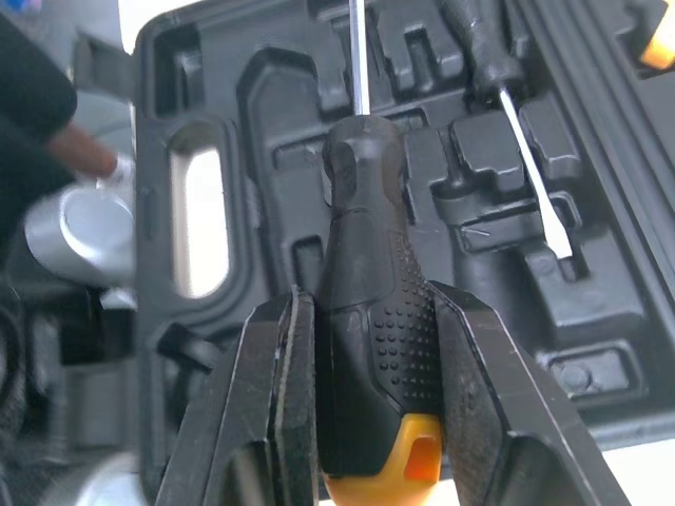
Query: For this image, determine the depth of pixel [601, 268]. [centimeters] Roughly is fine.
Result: 14 cm
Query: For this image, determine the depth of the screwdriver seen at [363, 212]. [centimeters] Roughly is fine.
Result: 9 cm
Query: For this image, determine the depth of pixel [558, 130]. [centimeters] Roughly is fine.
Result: 16 cm
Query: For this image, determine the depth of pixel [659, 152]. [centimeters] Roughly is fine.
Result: 14 cm
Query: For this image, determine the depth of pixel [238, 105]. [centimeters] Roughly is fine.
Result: 19 cm
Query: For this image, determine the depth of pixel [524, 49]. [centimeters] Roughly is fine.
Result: 17 cm
